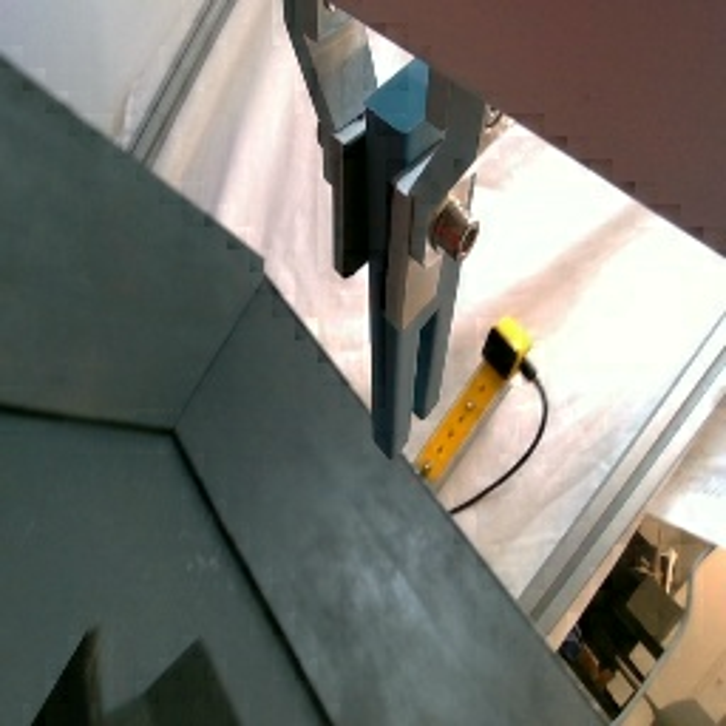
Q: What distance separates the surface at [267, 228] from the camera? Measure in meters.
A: The depth of the surface at [267, 228] is 0.787 meters.
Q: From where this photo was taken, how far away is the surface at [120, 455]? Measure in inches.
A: Looking through the camera, the surface at [120, 455] is about 16.5 inches away.
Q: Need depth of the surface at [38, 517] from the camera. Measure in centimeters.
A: Looking through the camera, the surface at [38, 517] is about 31.3 centimeters away.
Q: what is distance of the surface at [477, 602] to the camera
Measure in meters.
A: The surface at [477, 602] lies at roughly 0.451 meters from the camera.
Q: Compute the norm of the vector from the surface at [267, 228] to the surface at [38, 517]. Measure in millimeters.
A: The 3D distance between the surface at [267, 228] and the surface at [38, 517] comes to 548 millimeters.
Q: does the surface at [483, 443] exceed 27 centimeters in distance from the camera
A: yep
